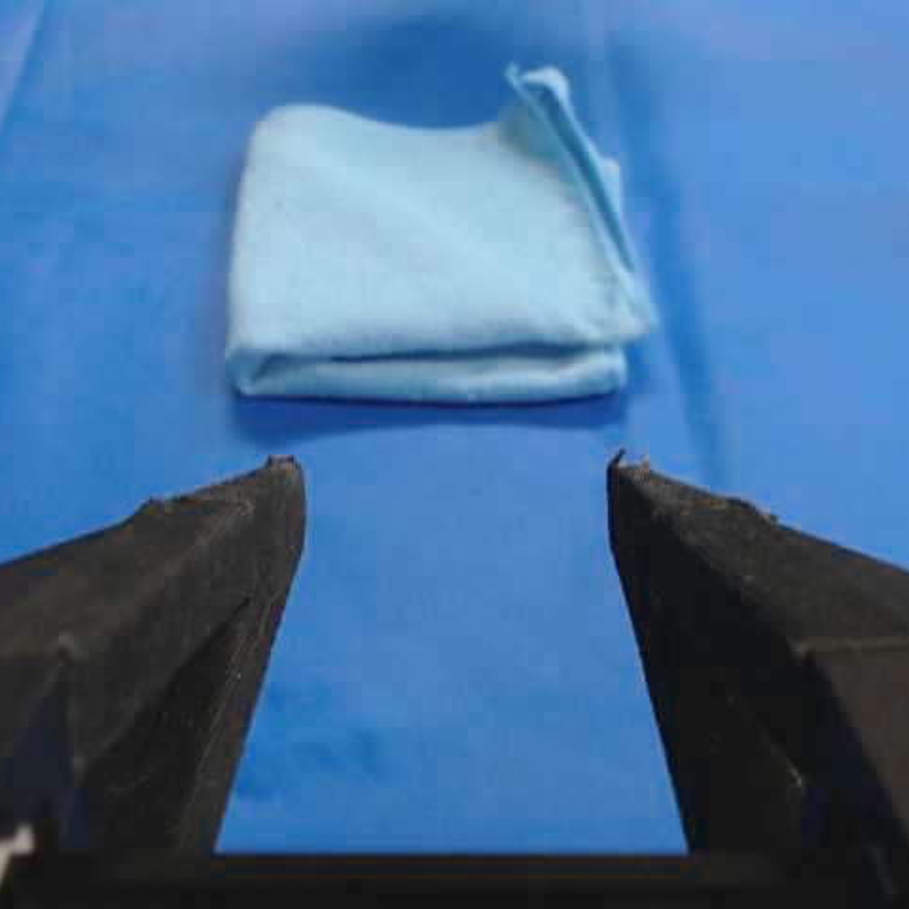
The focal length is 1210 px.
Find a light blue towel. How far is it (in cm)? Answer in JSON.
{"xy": [421, 256], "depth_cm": 44.5}
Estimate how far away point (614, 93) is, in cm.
53.9
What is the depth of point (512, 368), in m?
0.412
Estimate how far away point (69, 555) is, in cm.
10.5
